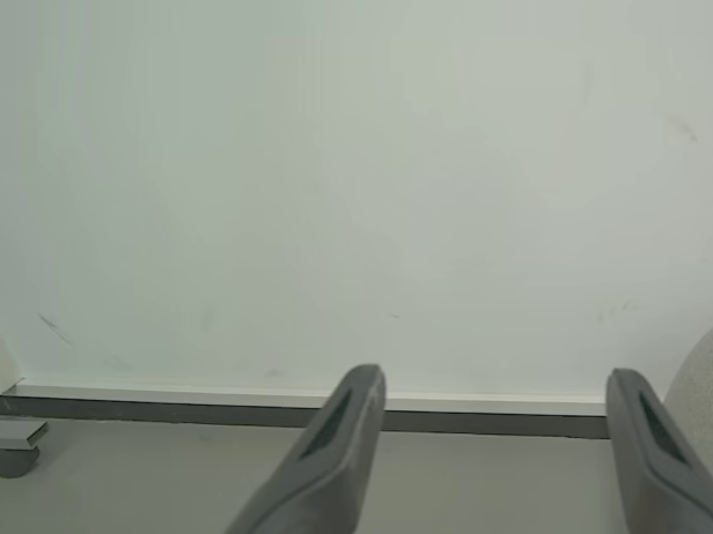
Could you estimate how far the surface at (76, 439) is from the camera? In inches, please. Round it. 39in or so.
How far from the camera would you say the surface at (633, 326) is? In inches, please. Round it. Depth: 26in.
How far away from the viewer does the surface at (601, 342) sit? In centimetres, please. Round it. Roughly 68cm from the viewpoint.
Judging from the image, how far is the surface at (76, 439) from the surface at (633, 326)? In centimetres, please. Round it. Just about 87cm.
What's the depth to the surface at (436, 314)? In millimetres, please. Around 748mm.
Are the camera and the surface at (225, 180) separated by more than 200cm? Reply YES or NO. NO
